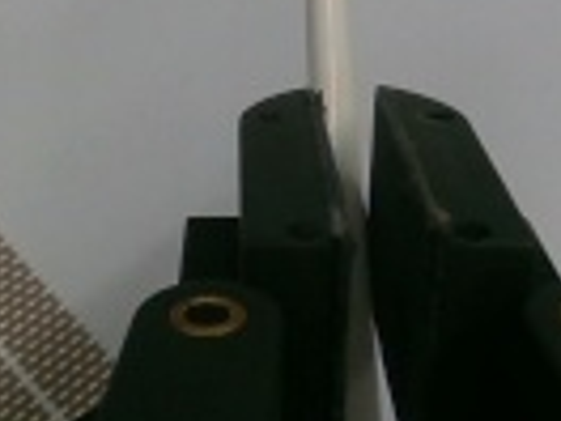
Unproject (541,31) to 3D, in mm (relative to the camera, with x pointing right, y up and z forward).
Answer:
(58, 40, 203)

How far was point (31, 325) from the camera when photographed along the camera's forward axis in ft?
0.513

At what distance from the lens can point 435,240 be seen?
0.079m

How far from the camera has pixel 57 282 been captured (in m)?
0.161

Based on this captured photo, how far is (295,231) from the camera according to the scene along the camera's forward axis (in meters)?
0.080

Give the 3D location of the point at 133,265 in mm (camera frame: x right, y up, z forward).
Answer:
(-26, -9, 165)

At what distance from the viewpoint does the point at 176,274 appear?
165 millimetres

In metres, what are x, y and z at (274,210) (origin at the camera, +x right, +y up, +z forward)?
(-0.001, 0.000, 0.082)

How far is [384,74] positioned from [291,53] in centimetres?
2.0

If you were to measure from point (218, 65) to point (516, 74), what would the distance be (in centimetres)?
6.4

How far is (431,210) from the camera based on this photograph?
81mm

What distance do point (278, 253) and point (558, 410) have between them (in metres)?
0.025

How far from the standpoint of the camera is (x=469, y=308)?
0.257ft

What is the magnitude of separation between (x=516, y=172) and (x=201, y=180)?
6.2 centimetres

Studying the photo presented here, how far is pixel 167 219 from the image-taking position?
170 mm

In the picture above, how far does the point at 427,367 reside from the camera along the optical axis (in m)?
0.081
